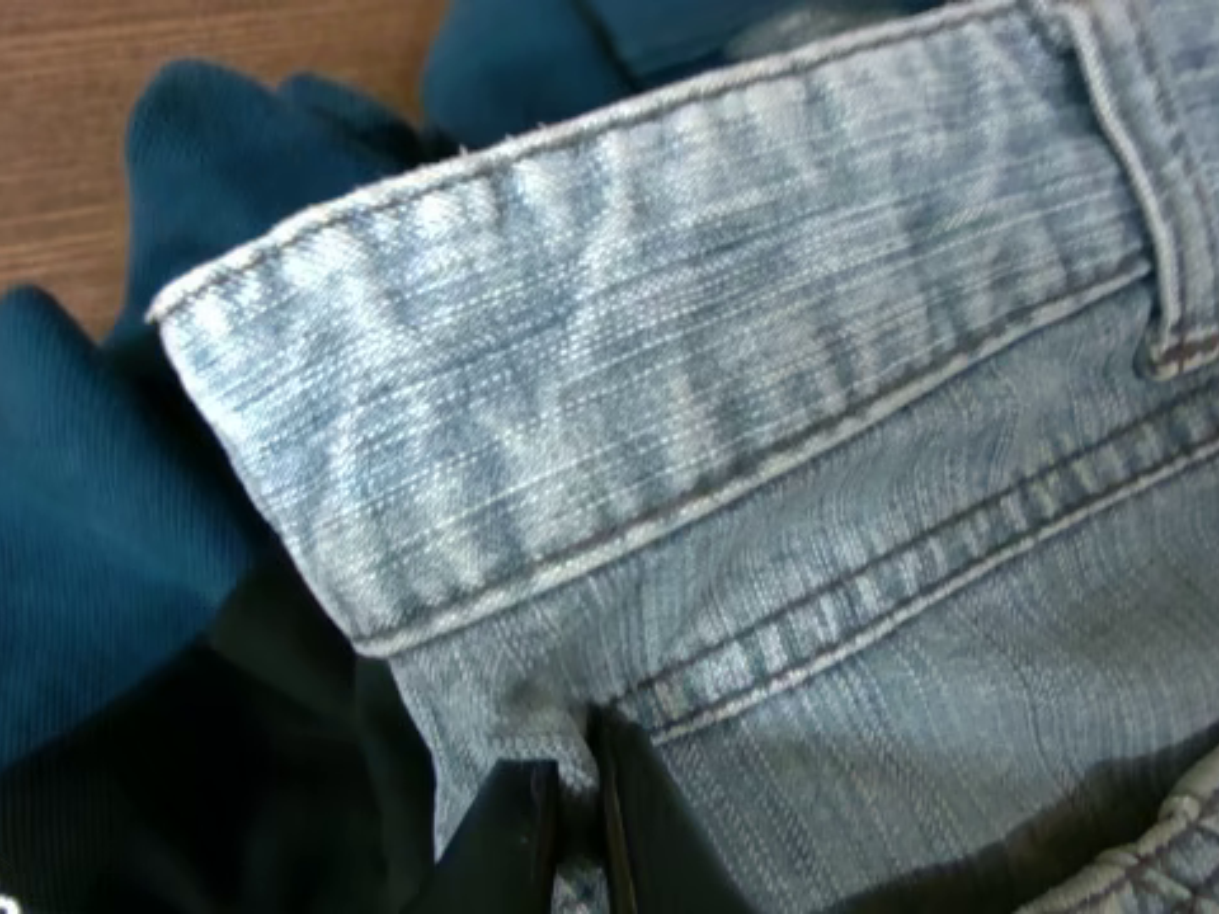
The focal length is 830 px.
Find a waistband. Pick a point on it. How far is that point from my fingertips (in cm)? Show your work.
Where the fingertips would meet: pixel (592, 756), depth ≈ 9.5 cm
Waistband: pixel (547, 341), depth ≈ 11.8 cm
Forward = object depth − fingertip depth = 11.8 − 9.5 = 2.3 cm
Right of the fingertips ≈ -0.6 cm
Down from the fingertips ≈ -5.1 cm
Straight-line distance = √(forward² + right² + down²) = √(2.3² + (-0.6)² + (-5.1)²) = 5.6 cm
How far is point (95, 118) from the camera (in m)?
0.17
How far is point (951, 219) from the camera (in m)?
0.14
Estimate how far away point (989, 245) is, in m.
0.14
